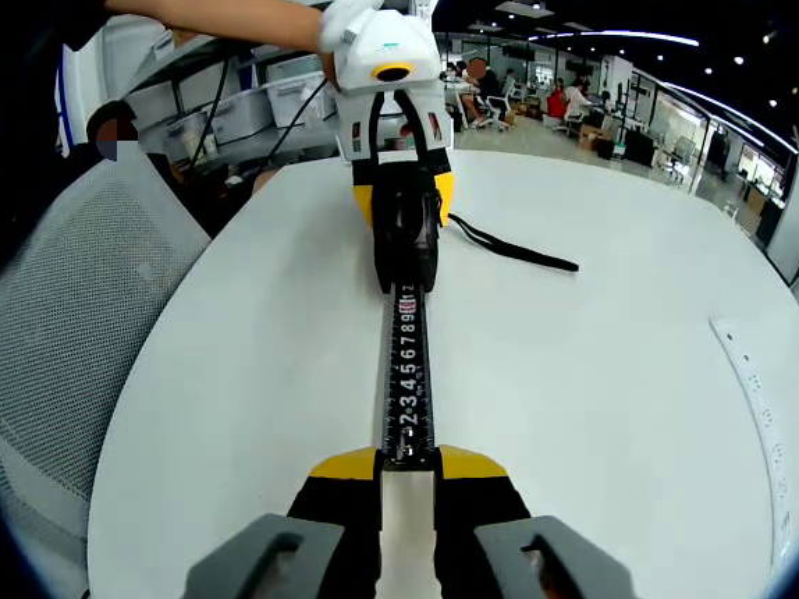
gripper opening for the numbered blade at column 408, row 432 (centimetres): 2.1
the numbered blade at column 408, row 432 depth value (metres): 0.123
